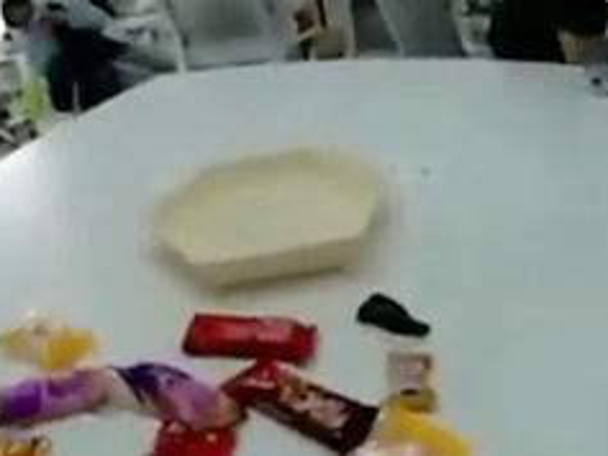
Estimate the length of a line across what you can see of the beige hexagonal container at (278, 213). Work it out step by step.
True size ≈ 19.8 cm
Opposite edges: (157, 234), (382, 198)
Size in the image = √((382 − 157)² + (234 − 198)²) = 228 px
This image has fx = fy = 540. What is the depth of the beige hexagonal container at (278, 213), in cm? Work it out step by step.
Distance = focal length × true size / size in the image = 540 × 19.8 / 228 = 46.9 cm
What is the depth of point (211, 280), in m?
0.398
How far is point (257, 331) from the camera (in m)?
0.339
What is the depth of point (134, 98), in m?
1.086
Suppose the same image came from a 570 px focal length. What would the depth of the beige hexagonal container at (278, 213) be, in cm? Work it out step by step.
Distance = focal length × true size / size in the image = 570 × 19.8 / 228 = 49.5 cm
